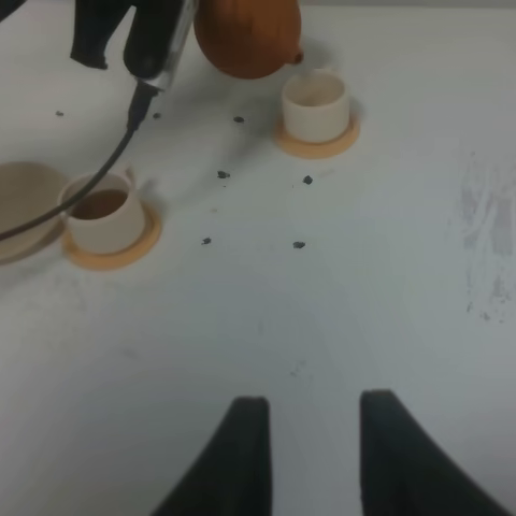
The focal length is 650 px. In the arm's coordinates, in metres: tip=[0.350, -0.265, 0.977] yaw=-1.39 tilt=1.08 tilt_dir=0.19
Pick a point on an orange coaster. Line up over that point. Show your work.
Orange coaster: pixel (96, 262)
Spot straight below the gripper: below the picture
Offset right in the picture ~ -0.128 m
Offset up in the picture ~ 0.211 m
Picture right, in the arm's axes = (cos(yaw), sin(yaw)) = (cos(-1.39), sin(-1.39)) = (0.180, -0.984)
Picture up, in the arm's axes = (-sin(yaw), cos(yaw)) = (0.984, 0.180)
Move = offset right * picture right + offset up * picture up = -0.128 * (0.180, -0.984) + 0.211 * (0.984, 0.180) = (0.185, 0.164) m
Target = tip + move = (0.350, -0.265) + (0.185, 0.164) = (0.535, -0.101) m
Distance to move = sqrt(0.185**2 + 0.164**2) = 0.247 m
Already lined up (within 0.02 m)? 0.247 >= 0.02, so no
